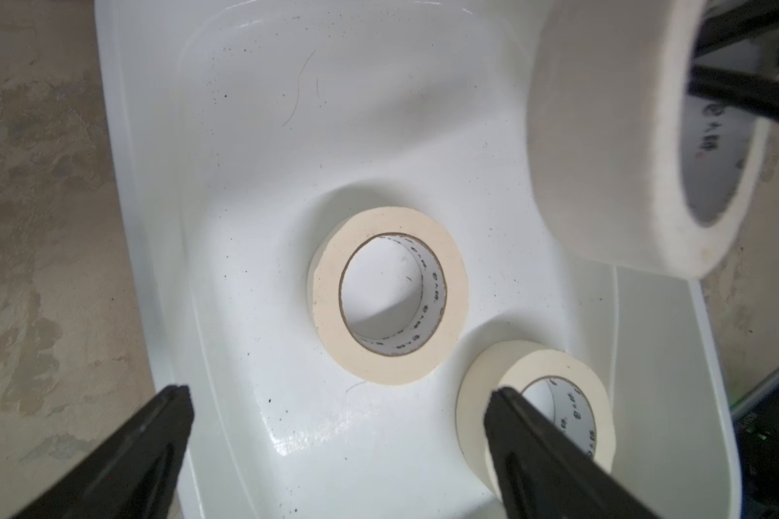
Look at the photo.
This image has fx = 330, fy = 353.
Along the camera's viewing axis, the art tape roll seen at (398,358) is 0.22 m out.
In reality, the art tape roll seen at (398,358) is 0.11 m wide.
